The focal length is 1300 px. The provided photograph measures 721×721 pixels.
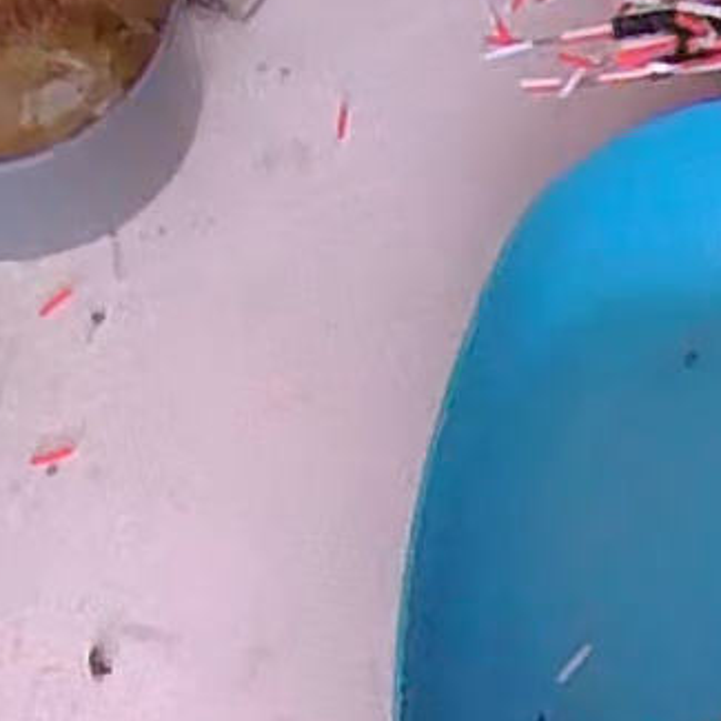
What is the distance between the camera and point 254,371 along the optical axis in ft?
0.70

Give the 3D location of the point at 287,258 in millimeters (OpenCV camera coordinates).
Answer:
(-13, -17, 222)

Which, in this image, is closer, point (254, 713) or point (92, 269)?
point (254, 713)

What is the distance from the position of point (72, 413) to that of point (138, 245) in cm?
3.3

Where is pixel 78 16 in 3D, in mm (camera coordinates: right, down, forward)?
(-52, -63, 238)

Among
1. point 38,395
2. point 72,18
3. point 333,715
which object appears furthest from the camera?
point 72,18

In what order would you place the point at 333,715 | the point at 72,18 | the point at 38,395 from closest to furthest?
the point at 333,715 < the point at 38,395 < the point at 72,18

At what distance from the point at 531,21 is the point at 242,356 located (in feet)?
0.23

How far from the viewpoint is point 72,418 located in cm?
20.9

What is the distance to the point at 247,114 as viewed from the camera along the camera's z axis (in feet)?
0.77

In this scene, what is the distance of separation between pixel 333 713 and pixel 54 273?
8.9 centimetres

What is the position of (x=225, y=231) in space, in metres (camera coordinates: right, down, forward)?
(-0.023, -0.022, 0.223)

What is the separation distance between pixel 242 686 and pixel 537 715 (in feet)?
0.14

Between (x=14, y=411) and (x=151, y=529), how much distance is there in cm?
3.1

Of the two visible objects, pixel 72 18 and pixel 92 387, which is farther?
pixel 72 18

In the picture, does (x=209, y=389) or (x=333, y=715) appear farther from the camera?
(x=209, y=389)

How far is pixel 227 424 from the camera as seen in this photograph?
0.685 ft

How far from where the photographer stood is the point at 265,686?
0.622 ft

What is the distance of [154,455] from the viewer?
206 mm

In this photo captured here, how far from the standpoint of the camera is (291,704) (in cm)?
18.8

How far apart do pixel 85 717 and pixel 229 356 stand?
0.205 feet

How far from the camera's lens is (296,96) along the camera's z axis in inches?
9.31

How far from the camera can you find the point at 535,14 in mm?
195
